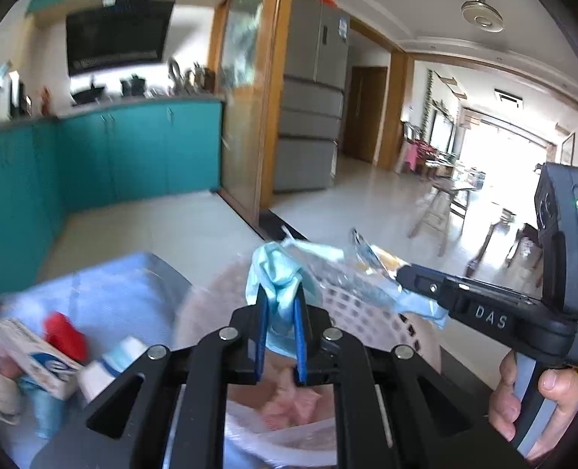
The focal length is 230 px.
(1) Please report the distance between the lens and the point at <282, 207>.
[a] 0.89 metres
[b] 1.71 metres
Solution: b
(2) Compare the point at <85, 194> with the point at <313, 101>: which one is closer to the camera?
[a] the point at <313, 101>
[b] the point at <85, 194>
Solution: b
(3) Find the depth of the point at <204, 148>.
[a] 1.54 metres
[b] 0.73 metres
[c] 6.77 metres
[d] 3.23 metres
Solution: a
